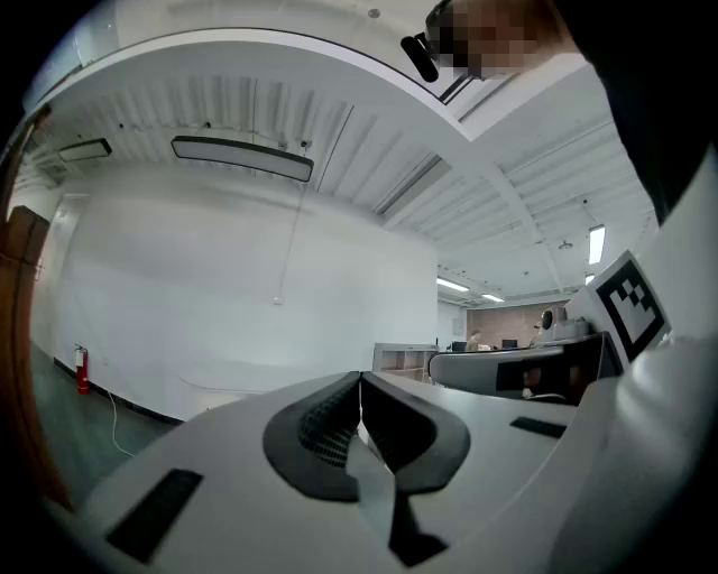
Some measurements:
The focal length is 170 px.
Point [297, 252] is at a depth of 152.0 centimetres.
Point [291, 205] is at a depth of 155.5 centimetres.
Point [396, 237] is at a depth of 206.3 centimetres.
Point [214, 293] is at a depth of 114.9 centimetres.
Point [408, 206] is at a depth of 161.7 centimetres.
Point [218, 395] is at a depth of 70.4 centimetres.
